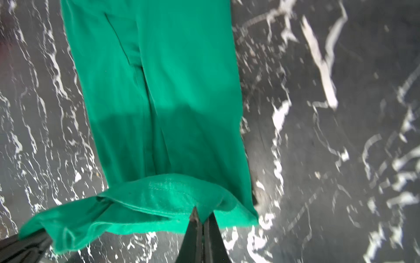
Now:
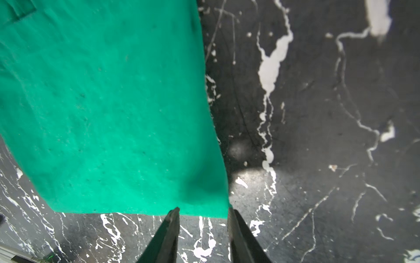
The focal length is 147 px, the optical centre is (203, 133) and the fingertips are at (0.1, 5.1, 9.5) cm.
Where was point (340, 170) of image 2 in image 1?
[322, 178]
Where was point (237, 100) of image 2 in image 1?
[259, 132]
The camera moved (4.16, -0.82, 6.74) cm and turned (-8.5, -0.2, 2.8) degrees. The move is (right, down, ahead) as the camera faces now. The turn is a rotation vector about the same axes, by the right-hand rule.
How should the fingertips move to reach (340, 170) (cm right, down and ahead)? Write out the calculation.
In image 1: (322, 178)
Lens distortion: small, but non-square pixels can throw off triangulation
Estimated depth ≈ 9.5 cm
Right of the camera ≈ 8.8 cm
Down from the camera ≈ 2.2 cm
Offset = (right, down, depth) - fingertips = (8.8, 2.2, 9.5) - (0.1, 5.1, 9.5) = (8.7, -2.9, 0.0) cm
Between the fingers? no
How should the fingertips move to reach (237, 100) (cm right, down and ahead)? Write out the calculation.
In image 1: (259, 132)
Lens distortion: small
Without the rotation = (259, 132) rotated by (8.5, 0.2, -2.8) degrees = (260, 107)
Disparity in x = 260 - 237 = 23 px
Pixels from centre = 260 - 203 = 57 px
Depth = (focal length × move right - pixels from centre × move ahead) / disparity = (147 × 4.16 - 57 × 6.74) / 23 = (611.52 - 384.18) / 23 = 227.34 / 23 = 9.9 cm
Right of the camera = (x - centre x) × depth / focal length = (237 - 203) × 9.9 / 147 = 2.3 cm
Down from the camera = (y - centre y) × depth / focal length = (100 - 133) × 9.9 / 147 = -2.2 cm
Offset = (right, down, depth) - fingertips = (2.3, -2.2, 9.9) - (0.1, 5.1, 9.5) = (2.2, -7.3, 0.4) cm
Between the fingers? no
